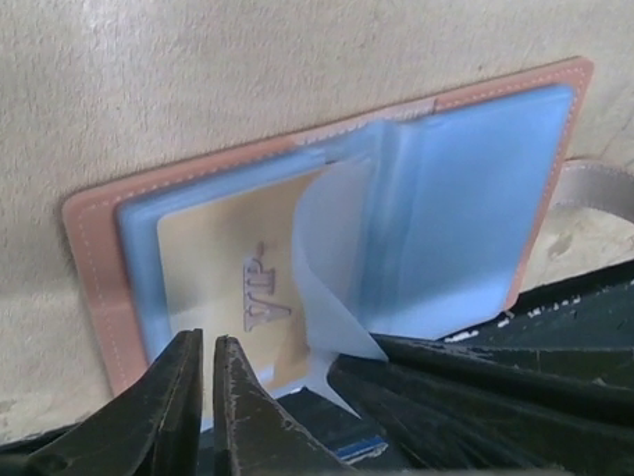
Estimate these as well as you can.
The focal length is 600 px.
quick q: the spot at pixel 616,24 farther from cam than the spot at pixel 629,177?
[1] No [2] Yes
[1]
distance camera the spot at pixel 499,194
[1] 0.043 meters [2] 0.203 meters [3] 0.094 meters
[2]
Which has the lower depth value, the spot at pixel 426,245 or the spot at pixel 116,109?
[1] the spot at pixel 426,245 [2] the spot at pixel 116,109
[2]
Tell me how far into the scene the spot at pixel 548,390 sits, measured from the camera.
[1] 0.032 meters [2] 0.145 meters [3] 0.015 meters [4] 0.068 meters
[2]
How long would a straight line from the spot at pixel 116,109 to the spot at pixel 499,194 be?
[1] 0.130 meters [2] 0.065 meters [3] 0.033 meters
[1]
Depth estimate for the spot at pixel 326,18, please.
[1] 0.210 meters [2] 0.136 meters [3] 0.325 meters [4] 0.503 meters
[2]
